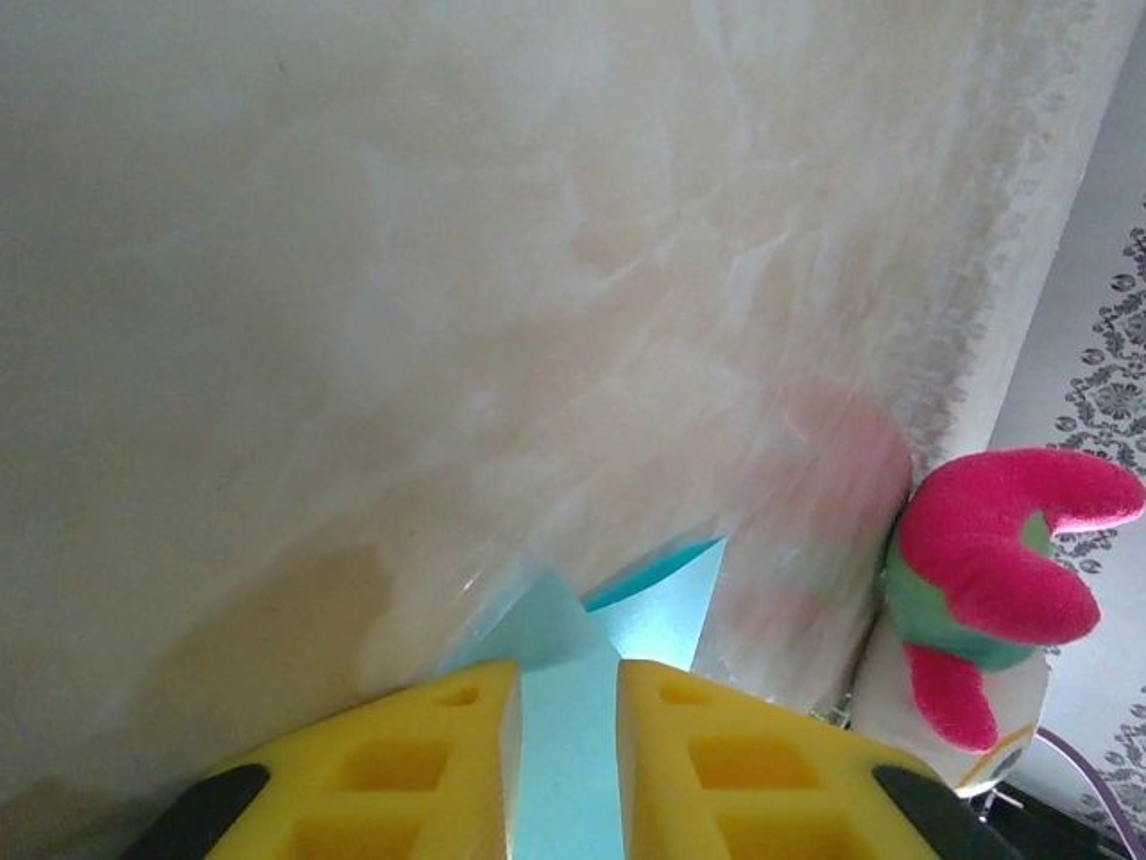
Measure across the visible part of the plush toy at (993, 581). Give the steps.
Actual size ≈ 13.3 cm
Edge pixels: (933, 729), (1048, 450)
Size in pixels = sqrt((1048 - 933)^2 + (729 - 450)^2) = 302 px
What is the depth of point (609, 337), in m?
0.092
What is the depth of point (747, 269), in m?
0.117
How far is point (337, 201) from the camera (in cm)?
5.6
